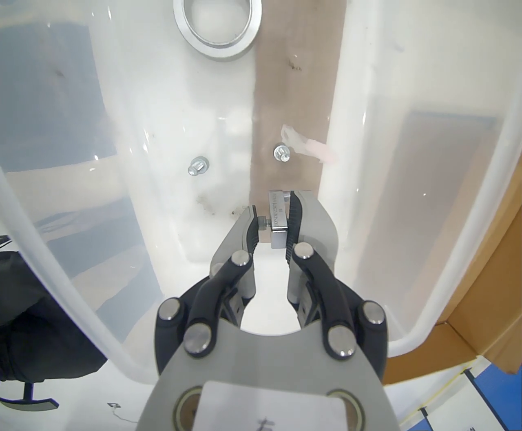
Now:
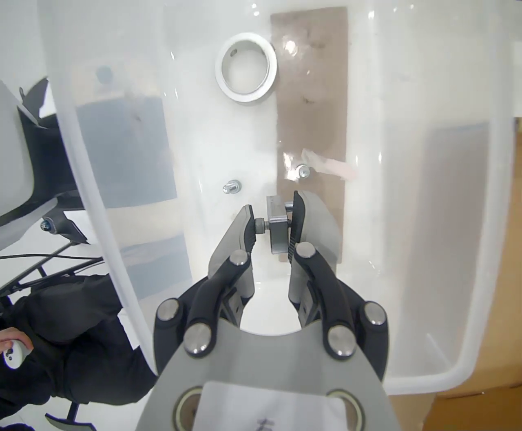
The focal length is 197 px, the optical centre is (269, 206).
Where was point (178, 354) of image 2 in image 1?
on the gripper
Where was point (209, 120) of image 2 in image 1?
[164, 74]
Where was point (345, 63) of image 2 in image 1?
[341, 25]
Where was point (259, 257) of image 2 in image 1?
hidden
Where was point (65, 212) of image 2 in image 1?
out of view
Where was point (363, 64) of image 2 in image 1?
[360, 30]
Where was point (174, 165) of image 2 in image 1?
[116, 134]
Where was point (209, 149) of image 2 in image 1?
[165, 116]
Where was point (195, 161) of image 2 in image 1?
[147, 130]
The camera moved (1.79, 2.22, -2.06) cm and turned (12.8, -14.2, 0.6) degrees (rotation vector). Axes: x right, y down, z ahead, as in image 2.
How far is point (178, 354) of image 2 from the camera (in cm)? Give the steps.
In image 1: it moves with the camera, so can't triangulate
Depth by eye ≈ 5.4 cm
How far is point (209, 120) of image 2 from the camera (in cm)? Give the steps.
In image 1: (164, 74)
Lens distortion: too large to triangulate
Depth by eye ≈ 17.5 cm
